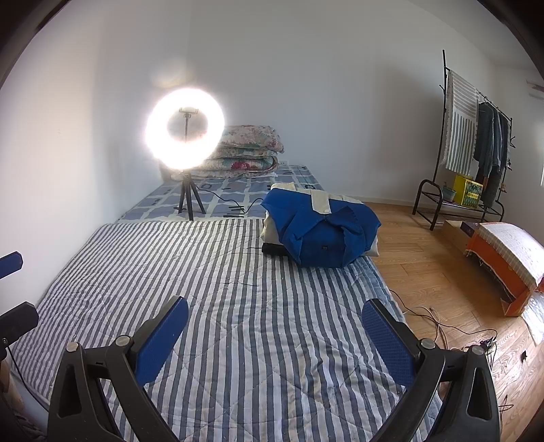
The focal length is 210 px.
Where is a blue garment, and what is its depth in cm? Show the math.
Position in the image: (323, 231)
Endpoints: (265, 216), (377, 244)
Span in the image = sqrt((377 - 265)^2 + (244 - 216)^2) = 115 px
Actual span ≈ 29.2 cm
Depth = focal length * actual span / span in the image = 210 * 29.2 / 115 = 53.3 cm
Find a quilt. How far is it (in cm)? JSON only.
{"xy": [238, 306], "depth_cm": 40.2}
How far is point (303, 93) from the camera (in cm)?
142.2
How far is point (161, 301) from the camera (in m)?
0.398
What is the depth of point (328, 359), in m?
0.297
